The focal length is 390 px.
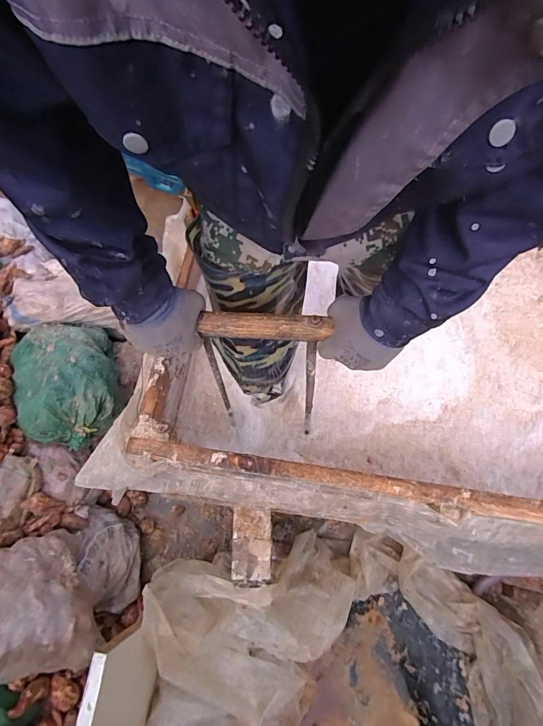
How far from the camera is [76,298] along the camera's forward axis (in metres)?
1.846

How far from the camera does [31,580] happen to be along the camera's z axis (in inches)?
57.70

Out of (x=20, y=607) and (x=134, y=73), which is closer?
(x=134, y=73)

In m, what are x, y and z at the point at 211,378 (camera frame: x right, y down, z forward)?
(-0.167, 0.042, 1.073)

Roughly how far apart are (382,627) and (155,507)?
126.8 centimetres

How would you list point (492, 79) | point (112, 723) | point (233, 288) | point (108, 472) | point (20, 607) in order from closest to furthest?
point (492, 79) < point (233, 288) < point (108, 472) < point (112, 723) < point (20, 607)

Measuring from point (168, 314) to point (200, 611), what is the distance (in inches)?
63.14

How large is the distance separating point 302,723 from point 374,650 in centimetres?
42.8

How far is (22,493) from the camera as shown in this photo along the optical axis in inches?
67.07

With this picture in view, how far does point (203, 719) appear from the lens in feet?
5.438

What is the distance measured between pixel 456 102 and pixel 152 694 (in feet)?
7.563

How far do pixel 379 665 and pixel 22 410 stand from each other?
1941 mm

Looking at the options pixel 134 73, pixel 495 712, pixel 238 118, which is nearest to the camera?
pixel 134 73

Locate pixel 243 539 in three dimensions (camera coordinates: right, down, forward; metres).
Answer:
(-0.096, 0.587, 1.305)

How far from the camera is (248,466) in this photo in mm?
772

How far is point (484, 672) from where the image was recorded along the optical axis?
1704 millimetres

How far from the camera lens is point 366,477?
768 millimetres

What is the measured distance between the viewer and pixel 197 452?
2.560ft

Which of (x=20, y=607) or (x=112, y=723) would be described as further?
(x=20, y=607)

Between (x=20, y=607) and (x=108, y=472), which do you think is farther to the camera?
(x=20, y=607)

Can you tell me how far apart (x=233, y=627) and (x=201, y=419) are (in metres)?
0.890

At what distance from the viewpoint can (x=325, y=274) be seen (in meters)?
1.158

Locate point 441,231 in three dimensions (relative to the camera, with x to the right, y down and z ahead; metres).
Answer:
(0.165, -0.128, 0.376)
